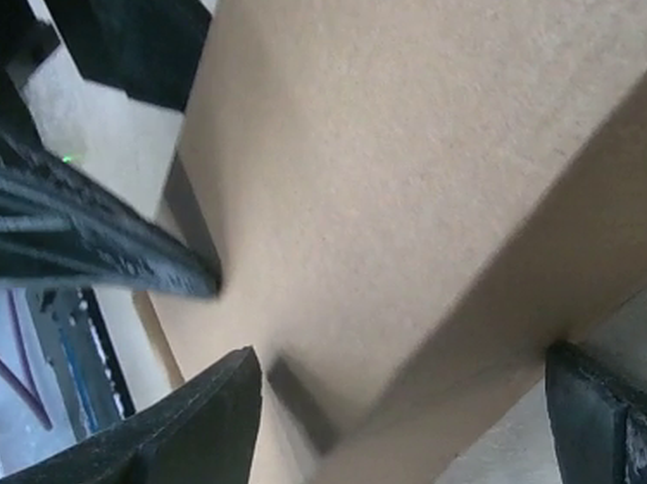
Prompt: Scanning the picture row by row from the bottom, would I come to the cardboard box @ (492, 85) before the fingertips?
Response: no

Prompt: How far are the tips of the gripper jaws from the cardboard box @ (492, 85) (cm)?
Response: 7.4 cm

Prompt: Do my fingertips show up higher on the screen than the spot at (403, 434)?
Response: yes

